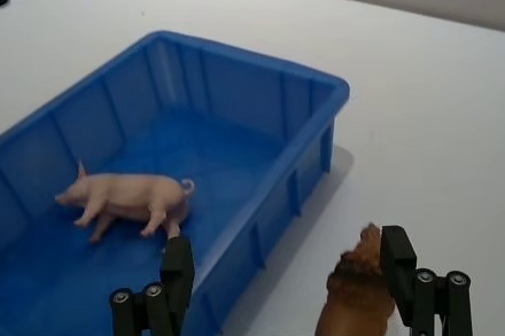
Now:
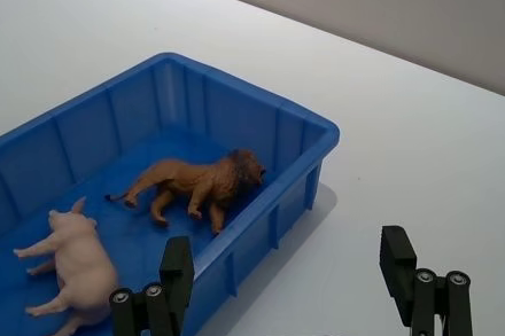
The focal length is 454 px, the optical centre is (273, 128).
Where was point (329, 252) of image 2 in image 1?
[354, 213]
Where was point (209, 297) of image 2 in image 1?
[236, 273]
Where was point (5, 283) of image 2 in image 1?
[25, 286]
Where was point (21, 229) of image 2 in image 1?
[34, 230]
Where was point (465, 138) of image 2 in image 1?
[477, 81]
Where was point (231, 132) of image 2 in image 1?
[235, 105]
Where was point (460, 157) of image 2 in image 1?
[475, 101]
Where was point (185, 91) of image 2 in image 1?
[182, 68]
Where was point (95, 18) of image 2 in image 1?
[80, 10]
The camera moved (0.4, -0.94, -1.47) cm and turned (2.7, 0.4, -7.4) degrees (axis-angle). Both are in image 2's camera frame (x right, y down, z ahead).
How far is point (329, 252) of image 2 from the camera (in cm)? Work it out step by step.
In image 1: (354, 213)
Lens distortion: small
Corrected for the turn = (354, 213) rotated by (-2.7, -0.4, 7.4) degrees = (338, 245)
Disparity in x = 338 - 329 = 9 px, too small to triangulate
Depth by eye ≈ 32.9 cm
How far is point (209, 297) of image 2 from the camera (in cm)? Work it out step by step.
In image 1: (236, 273)
Lens distortion: small
Corrected for the turn = (236, 273) rotated by (-2.7, -0.4, 7.4) degrees = (212, 291)
Disparity in y = 291 - 297 = -6 px, too small to triangulate
Depth by eye ≈ 26.8 cm
